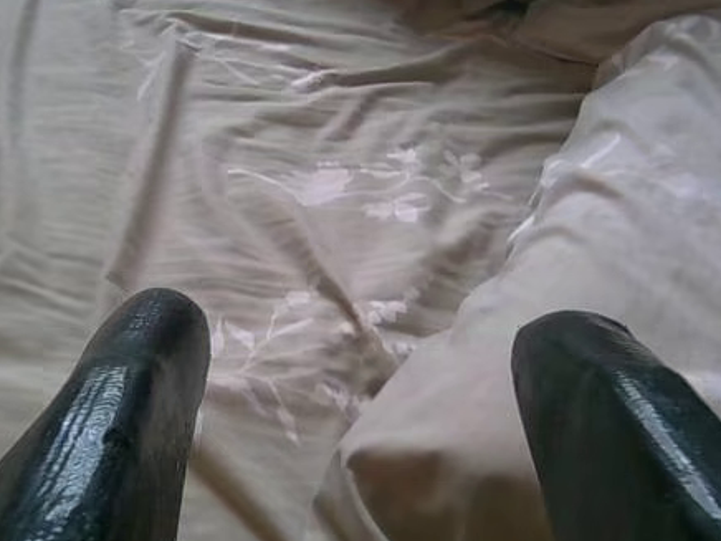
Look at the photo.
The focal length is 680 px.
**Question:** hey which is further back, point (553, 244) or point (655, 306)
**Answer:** Point (553, 244)

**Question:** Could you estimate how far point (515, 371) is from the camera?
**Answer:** 11.1 cm

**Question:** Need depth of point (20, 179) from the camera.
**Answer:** 49.8 cm

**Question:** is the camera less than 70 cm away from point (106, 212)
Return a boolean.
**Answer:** True

